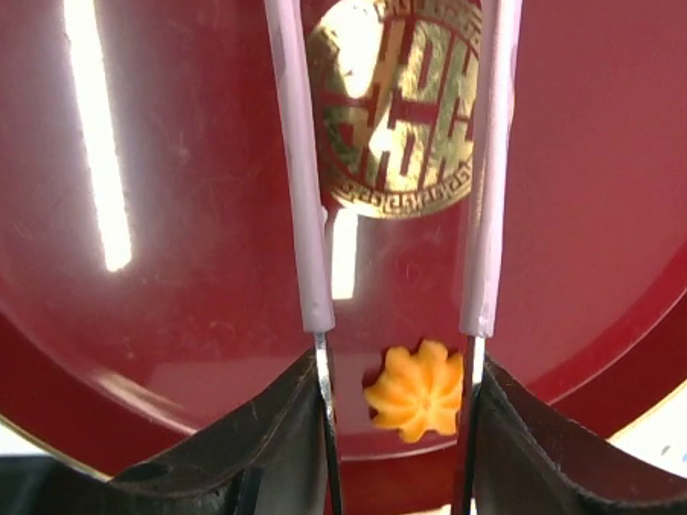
Straight-line range from the fingertips to the dark red plate near (102, 284): 103 millimeters.
The left/right gap between the gripper fingers and the flower-shaped cookie near (416, 395) measures 6 millimeters to the right.
Along the gripper's pointing direction, the gold emblem near (393, 55) lies ahead of the fingertips by 82 millimeters.
To be level with the flower-shaped cookie near (416, 395), the gripper must still advance 30 millimeters.
